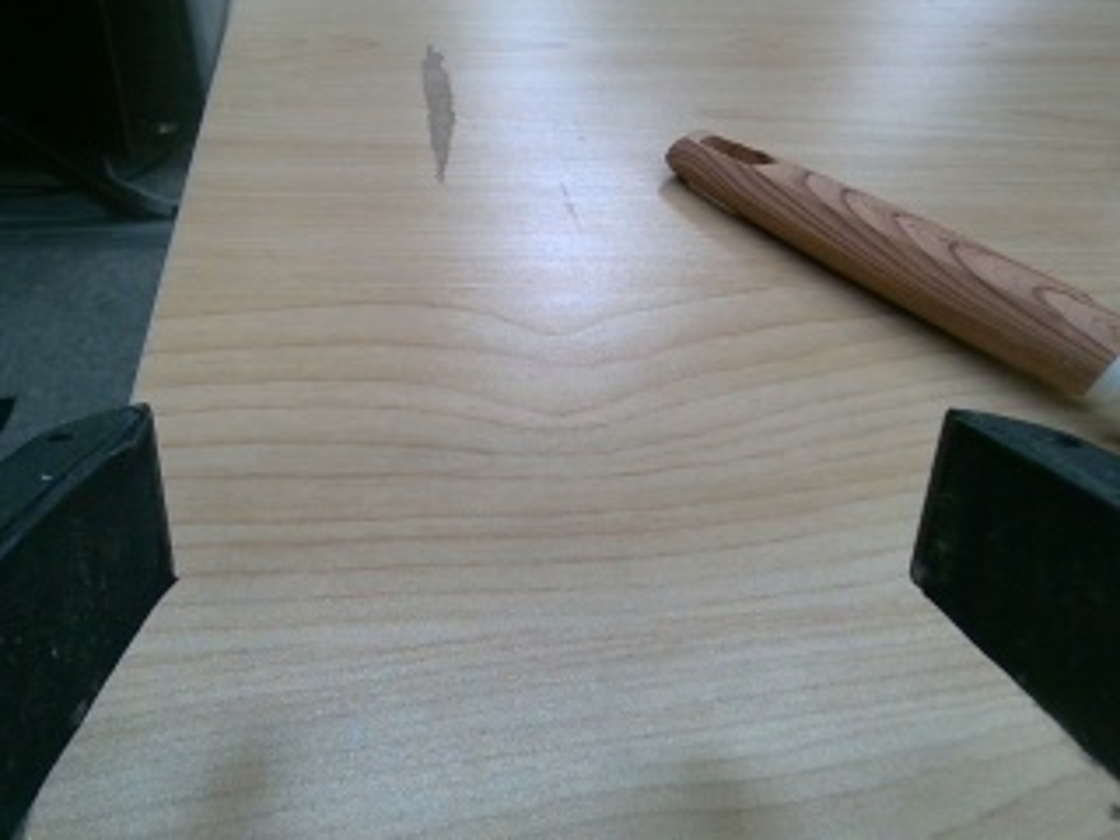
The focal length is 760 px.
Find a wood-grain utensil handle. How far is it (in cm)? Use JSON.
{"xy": [999, 306], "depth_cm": 16.4}
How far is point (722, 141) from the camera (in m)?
0.21
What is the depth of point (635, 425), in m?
0.16
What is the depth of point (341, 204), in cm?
20.7
